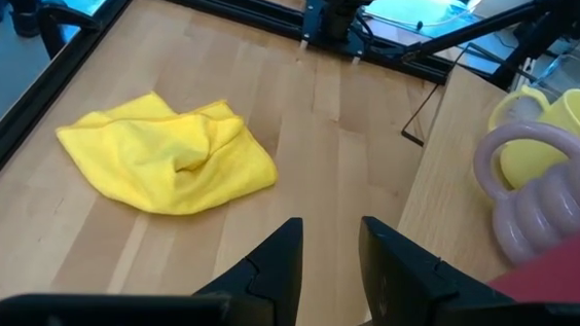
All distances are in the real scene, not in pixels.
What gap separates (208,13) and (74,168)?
1.271 ft

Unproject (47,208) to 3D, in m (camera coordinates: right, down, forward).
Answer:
(-0.254, 0.048, 0.354)

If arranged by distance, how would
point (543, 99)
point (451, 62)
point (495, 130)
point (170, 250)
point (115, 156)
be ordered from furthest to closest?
point (451, 62), point (115, 156), point (170, 250), point (543, 99), point (495, 130)

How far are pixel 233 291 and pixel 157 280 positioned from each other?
321mm

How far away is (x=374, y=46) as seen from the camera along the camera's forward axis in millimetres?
676

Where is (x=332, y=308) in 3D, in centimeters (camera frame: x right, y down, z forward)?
(4.8, 16.2, 36.5)

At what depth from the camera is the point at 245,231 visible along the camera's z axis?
1.291 ft

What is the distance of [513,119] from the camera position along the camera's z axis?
0.322 meters

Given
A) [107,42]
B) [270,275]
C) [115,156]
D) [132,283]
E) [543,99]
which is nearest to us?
[270,275]

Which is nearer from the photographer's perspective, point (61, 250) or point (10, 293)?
point (10, 293)

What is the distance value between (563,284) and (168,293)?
32.4cm

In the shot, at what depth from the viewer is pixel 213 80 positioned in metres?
0.531

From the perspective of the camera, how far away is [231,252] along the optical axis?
1.230 ft

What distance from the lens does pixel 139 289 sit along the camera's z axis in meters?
0.329

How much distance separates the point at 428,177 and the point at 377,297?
257mm

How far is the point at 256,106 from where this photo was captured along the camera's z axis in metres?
0.521

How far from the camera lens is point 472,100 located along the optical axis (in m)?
0.419

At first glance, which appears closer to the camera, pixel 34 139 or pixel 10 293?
pixel 10 293

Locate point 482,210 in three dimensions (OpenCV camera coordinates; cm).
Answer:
(18.3, 4.5, 30.6)

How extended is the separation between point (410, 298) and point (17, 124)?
46.8cm

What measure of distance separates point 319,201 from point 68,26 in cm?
44.6

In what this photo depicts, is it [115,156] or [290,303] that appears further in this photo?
[115,156]

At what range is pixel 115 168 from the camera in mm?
381
